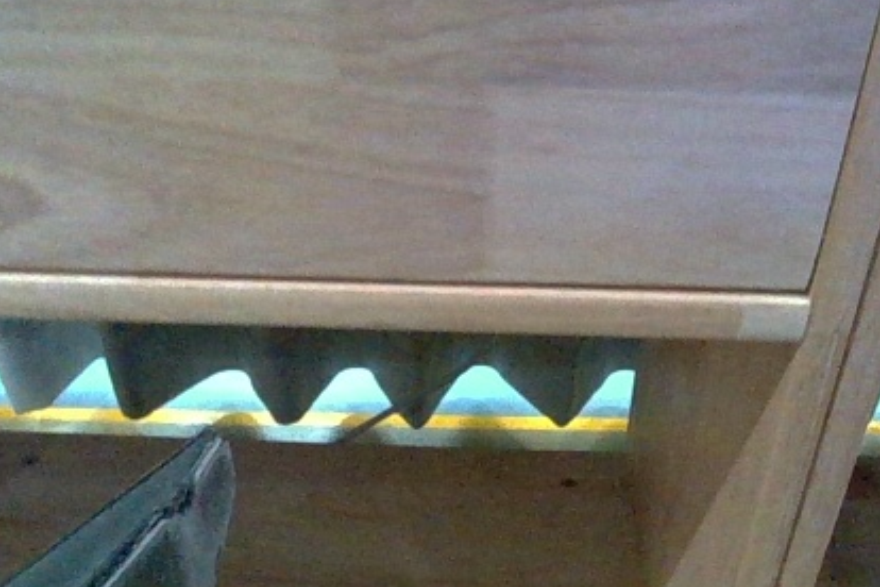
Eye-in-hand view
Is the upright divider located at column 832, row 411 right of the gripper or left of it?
Right.

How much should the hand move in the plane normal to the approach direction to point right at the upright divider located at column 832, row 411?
Right 13.0cm, down 14.3cm.

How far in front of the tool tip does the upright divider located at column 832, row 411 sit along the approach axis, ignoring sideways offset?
19.4cm.

